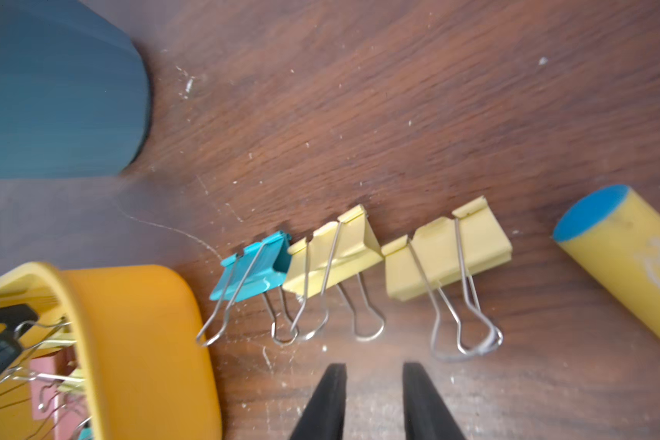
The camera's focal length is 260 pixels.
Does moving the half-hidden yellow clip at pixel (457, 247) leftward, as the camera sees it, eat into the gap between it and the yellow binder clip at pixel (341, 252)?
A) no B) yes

B

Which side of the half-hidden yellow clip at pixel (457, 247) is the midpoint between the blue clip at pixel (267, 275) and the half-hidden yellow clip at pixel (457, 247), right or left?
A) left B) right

A

